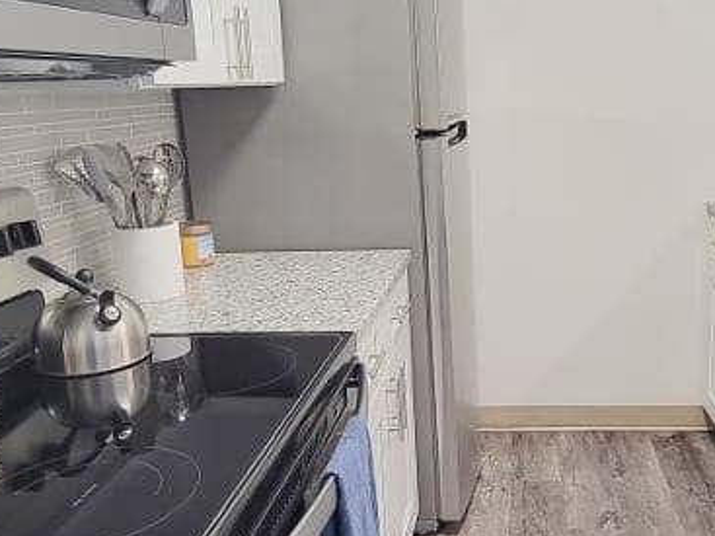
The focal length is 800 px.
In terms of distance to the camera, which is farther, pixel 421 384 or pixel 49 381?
pixel 421 384

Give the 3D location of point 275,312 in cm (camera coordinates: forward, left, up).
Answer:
(174, 15, -9)

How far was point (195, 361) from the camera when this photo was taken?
1485 mm

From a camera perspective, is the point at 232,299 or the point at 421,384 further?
the point at 421,384

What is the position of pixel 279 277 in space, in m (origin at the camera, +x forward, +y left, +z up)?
(2.06, 0.17, -0.02)

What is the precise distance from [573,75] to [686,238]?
775mm

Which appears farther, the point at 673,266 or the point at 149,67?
the point at 673,266

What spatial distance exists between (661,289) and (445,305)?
1.13m

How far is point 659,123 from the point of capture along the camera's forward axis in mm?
2867

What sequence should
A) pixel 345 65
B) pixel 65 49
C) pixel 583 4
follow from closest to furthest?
pixel 65 49 → pixel 345 65 → pixel 583 4

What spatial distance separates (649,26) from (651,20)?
0.02 m

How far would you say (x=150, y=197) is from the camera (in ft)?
6.13

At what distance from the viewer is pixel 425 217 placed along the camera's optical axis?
2.28m

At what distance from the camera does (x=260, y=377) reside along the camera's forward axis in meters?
1.38

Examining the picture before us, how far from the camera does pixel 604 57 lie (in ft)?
9.38

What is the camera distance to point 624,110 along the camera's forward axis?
2883 millimetres

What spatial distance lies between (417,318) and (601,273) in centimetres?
106

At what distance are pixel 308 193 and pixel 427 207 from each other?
34 centimetres

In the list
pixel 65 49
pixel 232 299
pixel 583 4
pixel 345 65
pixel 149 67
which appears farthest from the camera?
pixel 583 4

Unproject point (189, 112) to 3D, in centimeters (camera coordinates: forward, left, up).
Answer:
(238, 45, 45)

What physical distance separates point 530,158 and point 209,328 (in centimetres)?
172

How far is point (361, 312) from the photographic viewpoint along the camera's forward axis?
1707 millimetres

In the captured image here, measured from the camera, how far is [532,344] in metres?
3.14
